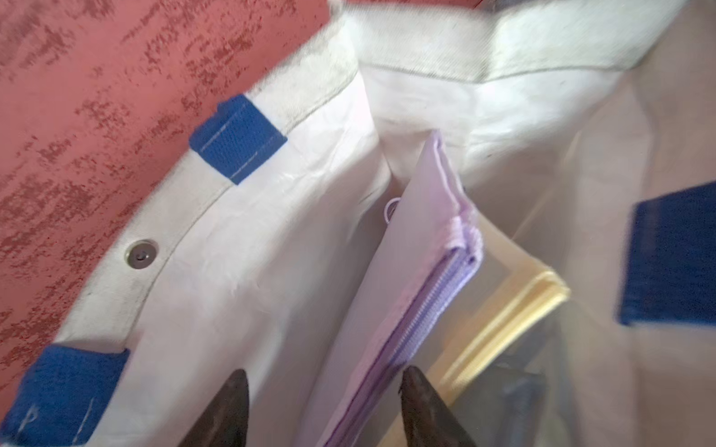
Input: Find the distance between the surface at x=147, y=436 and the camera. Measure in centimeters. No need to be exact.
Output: roughly 16 centimeters
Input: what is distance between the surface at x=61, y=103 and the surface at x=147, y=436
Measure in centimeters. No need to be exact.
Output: roughly 21 centimeters
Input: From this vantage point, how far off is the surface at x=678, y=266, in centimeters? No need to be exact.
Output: roughly 10 centimeters
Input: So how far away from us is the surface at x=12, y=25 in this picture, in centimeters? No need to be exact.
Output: roughly 15 centimeters
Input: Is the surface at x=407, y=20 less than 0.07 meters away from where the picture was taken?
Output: no
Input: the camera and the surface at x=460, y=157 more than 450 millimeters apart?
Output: no
